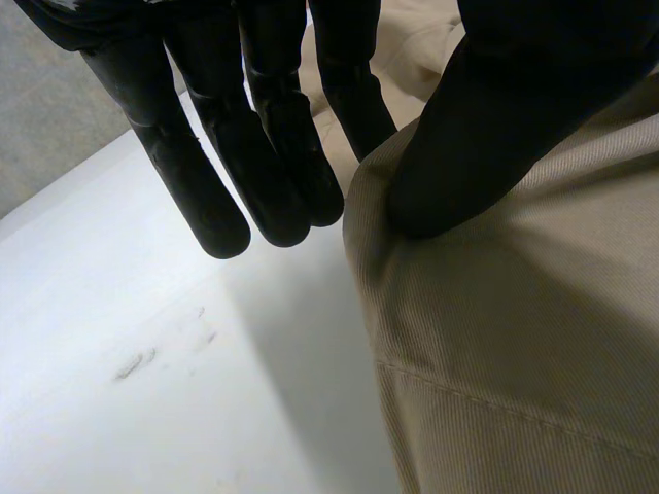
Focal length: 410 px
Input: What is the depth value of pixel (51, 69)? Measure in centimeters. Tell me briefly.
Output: Pixel (51, 69) has a depth from the camera of 60 cm.
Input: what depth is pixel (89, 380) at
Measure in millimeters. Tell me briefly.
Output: The camera is separated from pixel (89, 380) by 222 mm.
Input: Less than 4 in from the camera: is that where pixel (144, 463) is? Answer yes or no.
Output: no
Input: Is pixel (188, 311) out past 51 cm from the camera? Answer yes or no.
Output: no
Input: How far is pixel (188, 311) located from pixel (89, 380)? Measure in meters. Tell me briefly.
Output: The Euclidean distance from pixel (188, 311) to pixel (89, 380) measures 0.07 m.
